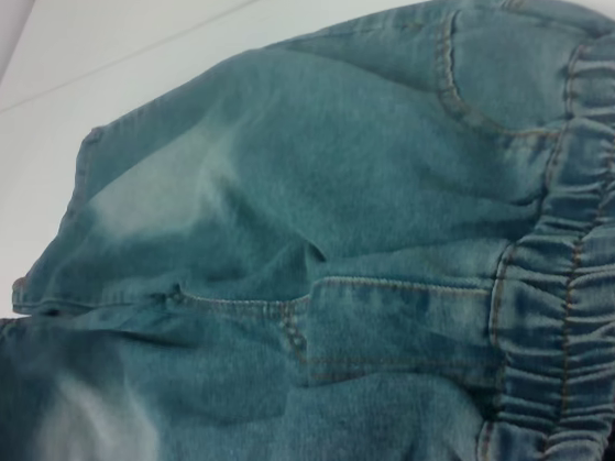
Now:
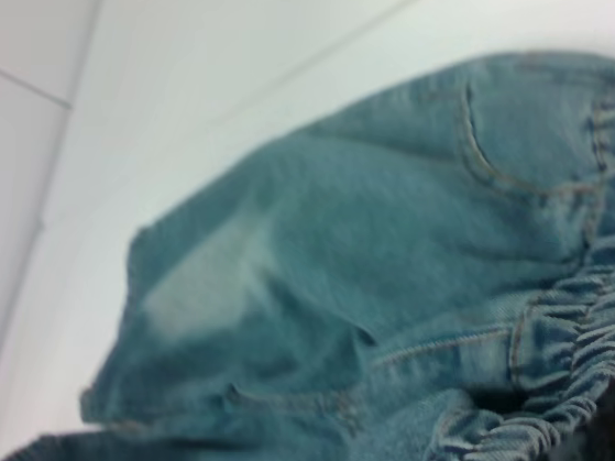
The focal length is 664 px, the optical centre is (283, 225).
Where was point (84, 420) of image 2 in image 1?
[16, 309]
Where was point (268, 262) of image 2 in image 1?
[228, 172]
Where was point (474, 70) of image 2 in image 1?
[462, 6]
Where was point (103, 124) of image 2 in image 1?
[67, 14]
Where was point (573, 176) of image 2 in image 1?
[539, 120]
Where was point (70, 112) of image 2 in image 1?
[34, 1]
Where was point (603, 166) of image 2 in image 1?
[570, 115]
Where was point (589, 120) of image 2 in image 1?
[565, 68]
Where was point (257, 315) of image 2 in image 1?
[211, 222]
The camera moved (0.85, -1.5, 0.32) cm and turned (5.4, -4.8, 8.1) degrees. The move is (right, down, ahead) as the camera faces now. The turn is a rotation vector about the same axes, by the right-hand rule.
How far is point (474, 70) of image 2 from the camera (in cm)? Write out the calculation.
Same point in image 1: (462, 6)
Lens distortion: small
Corrected for the turn = (462, 6) rotated by (-5.4, 4.8, -8.1) degrees = (489, 42)
Disparity in y = 42 - 70 = -28 px
Pixels from centre = 42 - 225 = -183 px
Depth = (focal length * move down - pixels from centre * move ahead) / disparity = (664 * (-1.5) - (-183) * 0.32) / (-28) = (-996 - (-58.56)) / (-28) = -937.44 / (-28) = 33.5 cm
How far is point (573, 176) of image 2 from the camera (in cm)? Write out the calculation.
Same point in image 1: (539, 120)
Lens distortion: small
Corrected for the turn = (539, 120) rotated by (-5.4, 4.8, -8.1) degrees = (588, 141)
Disparity in y = 141 - 176 = -35 px
Pixels from centre = 141 - 225 = -84 px
Depth = (focal length * move down - pixels from centre * move ahead) / disparity = (664 * (-1.5) - (-84) * 0.32) / (-35) = (-996 - (-26.88)) / (-35) = -969.12 / (-35) = 27.7 cm
